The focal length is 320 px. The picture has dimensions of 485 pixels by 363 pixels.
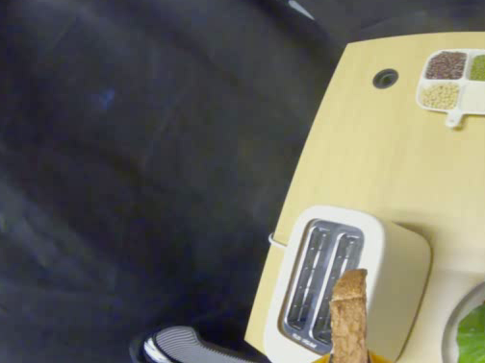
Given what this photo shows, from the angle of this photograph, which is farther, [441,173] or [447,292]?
[441,173]

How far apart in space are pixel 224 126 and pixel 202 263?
0.42 meters

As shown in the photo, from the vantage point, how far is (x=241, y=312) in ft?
3.10

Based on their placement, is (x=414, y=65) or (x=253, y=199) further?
(x=253, y=199)

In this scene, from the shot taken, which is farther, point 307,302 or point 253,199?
point 253,199

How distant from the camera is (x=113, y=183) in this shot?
2.288 feet

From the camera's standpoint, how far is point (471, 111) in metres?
0.37

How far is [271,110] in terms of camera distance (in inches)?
31.85

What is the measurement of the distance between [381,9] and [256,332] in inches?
34.39

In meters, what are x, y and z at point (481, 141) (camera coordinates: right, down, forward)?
(0.332, -0.086, 0.359)

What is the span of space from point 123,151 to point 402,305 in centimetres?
64.7

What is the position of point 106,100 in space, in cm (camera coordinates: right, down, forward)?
(-31.8, -21.3, 64.0)

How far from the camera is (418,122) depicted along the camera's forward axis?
18.11 inches

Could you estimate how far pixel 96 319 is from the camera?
0.73 meters

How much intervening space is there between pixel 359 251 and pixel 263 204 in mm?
603

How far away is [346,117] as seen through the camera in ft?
1.96

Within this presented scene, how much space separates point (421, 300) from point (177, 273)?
2.094 ft

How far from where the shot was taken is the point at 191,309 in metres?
0.86

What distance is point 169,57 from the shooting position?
0.67m

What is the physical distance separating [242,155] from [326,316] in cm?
58.5

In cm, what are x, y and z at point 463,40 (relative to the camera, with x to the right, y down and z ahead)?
(37.6, -34.4, 44.7)

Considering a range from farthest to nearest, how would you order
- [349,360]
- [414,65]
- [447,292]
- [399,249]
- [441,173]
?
[414,65], [441,173], [447,292], [399,249], [349,360]

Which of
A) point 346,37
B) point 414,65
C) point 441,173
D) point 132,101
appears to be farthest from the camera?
point 346,37
